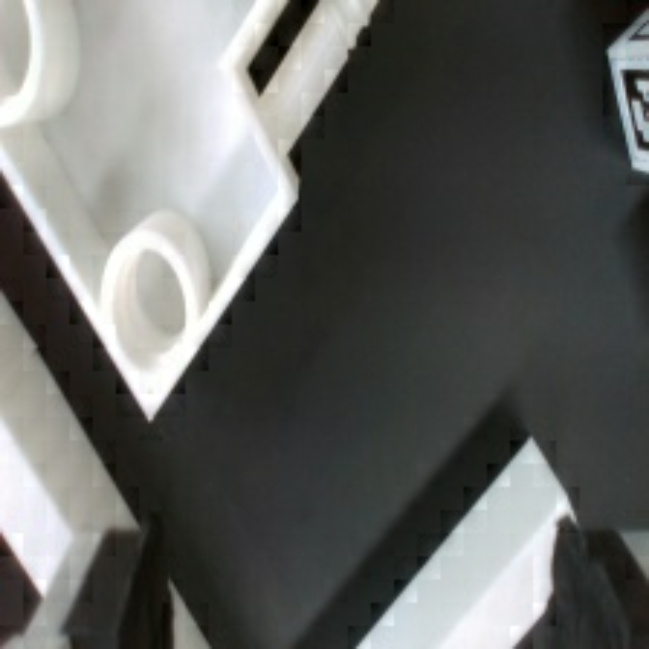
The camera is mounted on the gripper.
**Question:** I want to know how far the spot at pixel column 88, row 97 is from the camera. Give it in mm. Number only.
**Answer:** 171

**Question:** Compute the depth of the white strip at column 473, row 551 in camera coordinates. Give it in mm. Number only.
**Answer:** 198

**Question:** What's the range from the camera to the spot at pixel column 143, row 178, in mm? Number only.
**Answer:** 177

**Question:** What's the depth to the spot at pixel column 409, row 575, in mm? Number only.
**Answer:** 214

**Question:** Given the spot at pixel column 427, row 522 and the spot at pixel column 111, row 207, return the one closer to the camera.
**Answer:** spot at pixel column 111, row 207

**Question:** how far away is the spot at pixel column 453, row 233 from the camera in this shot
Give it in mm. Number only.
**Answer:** 189

